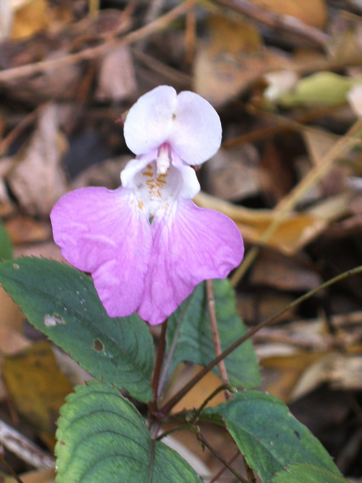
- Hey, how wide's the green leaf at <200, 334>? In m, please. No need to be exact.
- 0.02 m
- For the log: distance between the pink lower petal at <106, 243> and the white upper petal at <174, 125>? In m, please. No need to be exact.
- 0.02 m
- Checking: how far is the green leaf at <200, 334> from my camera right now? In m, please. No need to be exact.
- 0.15 m
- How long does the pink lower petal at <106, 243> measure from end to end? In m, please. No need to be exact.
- 0.02 m
